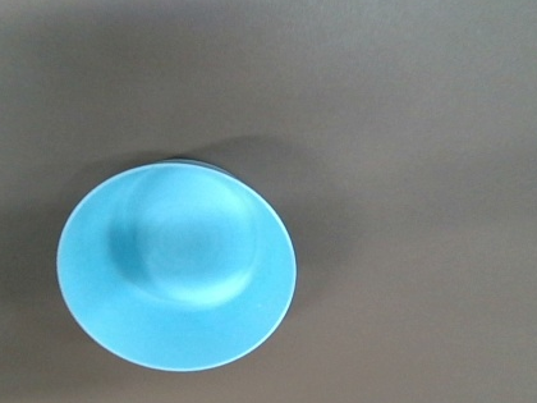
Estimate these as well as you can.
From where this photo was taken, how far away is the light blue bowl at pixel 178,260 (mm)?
Its depth is about 297 millimeters.
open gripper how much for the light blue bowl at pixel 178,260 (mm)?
It's about 117 millimeters across.
